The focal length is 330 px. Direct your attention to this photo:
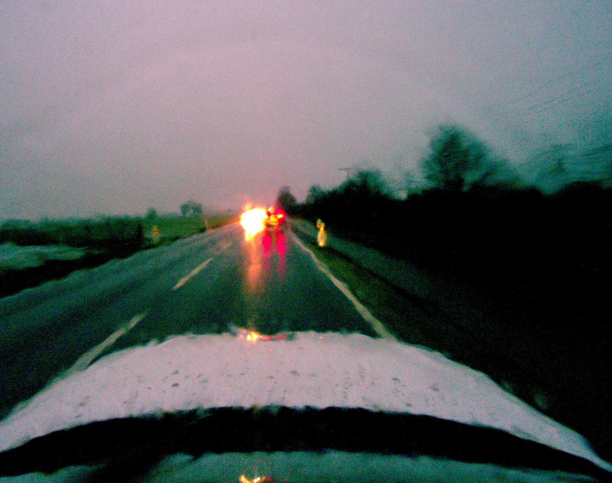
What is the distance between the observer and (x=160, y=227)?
16877 millimetres

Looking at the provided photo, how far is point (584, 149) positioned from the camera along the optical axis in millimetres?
6397

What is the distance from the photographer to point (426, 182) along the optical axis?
20111 millimetres

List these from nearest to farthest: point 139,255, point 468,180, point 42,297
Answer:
point 42,297
point 139,255
point 468,180

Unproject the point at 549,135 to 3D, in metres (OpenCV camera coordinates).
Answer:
(5.71, -2.52, 8.31)

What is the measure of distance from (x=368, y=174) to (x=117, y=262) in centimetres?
2900

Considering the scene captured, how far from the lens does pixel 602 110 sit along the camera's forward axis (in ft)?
20.1

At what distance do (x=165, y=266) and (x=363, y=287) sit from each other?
17.9ft

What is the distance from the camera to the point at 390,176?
18.1 meters

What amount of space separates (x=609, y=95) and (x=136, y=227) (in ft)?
81.9

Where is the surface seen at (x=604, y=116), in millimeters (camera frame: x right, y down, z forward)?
(5024, -2134, 6044)

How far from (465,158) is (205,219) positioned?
22463mm

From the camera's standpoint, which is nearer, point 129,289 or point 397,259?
point 129,289

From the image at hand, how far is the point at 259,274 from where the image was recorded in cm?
772

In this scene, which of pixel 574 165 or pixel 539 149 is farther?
pixel 539 149

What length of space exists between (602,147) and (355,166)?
3040 cm

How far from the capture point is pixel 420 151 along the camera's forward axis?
2039cm

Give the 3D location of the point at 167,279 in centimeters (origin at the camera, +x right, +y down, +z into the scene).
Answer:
(-309, 83, 698)

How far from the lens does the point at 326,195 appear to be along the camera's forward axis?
34.6 meters

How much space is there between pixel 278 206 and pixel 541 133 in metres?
17.6

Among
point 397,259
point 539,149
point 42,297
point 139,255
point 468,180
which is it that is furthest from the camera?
point 468,180

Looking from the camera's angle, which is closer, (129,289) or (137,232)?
(129,289)

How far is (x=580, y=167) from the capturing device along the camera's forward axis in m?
6.49
